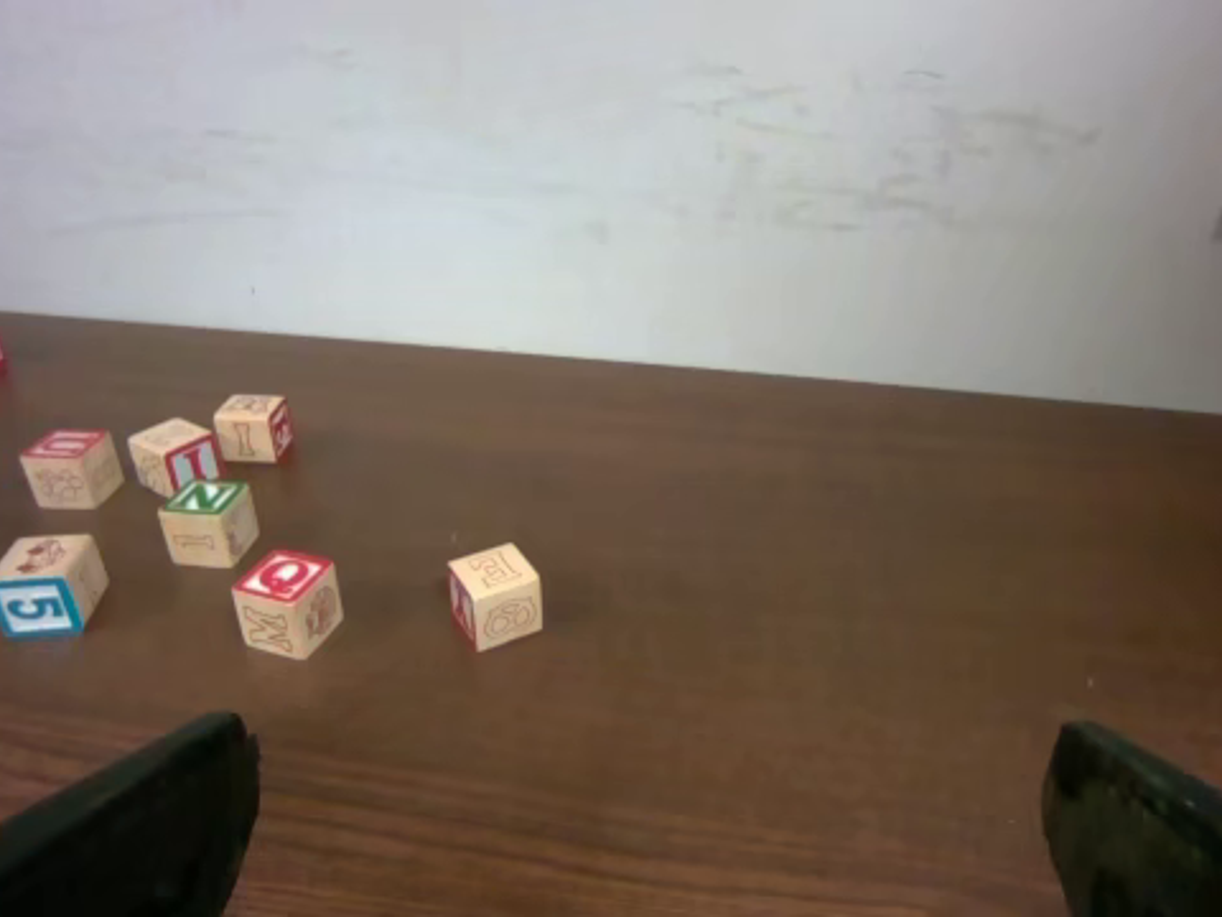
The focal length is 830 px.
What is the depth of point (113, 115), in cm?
57.4
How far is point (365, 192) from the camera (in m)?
0.587
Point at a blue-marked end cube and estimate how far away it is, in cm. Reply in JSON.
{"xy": [34, 607], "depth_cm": 33.8}
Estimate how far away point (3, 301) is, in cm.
65.3
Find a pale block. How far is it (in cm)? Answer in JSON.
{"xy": [492, 574], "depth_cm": 35.1}
